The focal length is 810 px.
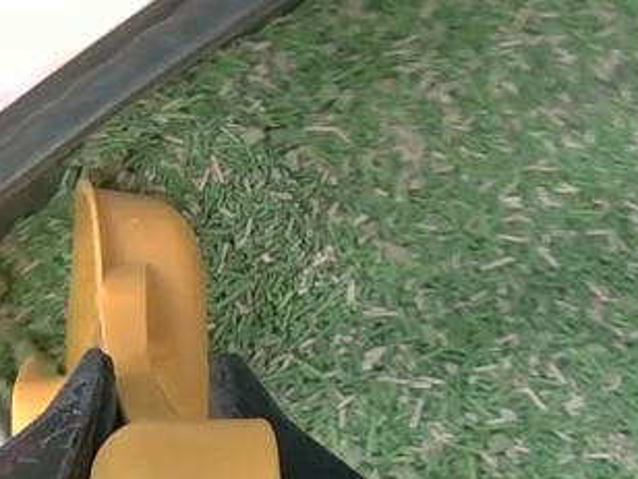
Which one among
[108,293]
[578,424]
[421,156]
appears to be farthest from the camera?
[421,156]

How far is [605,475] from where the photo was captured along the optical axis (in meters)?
0.26

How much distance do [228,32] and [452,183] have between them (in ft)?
0.34

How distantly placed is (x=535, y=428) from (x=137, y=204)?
0.14m

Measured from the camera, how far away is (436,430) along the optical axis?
25.5 centimetres

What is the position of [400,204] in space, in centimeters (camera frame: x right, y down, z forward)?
(2.6, -1.2, 27.5)

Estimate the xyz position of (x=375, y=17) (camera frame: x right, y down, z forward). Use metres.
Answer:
(0.018, -0.073, 0.274)

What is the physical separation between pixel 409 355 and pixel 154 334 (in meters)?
0.12

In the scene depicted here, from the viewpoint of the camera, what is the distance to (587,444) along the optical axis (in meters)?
0.26

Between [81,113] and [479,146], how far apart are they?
0.447ft

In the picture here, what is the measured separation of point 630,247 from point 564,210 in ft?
0.08

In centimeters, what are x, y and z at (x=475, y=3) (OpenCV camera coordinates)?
(5.1, -7.8, 28.0)

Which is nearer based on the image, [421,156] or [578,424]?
[578,424]

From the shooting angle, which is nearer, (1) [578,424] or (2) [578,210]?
(1) [578,424]

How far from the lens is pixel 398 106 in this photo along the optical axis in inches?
10.92

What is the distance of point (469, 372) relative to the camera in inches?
10.24

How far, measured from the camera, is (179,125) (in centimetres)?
26.7

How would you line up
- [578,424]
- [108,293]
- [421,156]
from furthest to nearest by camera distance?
[421,156] → [578,424] → [108,293]

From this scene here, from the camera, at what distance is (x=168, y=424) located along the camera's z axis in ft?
0.29

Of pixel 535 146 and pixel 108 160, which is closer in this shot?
pixel 108 160

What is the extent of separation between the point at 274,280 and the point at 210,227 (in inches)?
1.09

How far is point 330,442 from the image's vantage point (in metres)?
0.10

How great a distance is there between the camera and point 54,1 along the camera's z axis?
0.30 metres
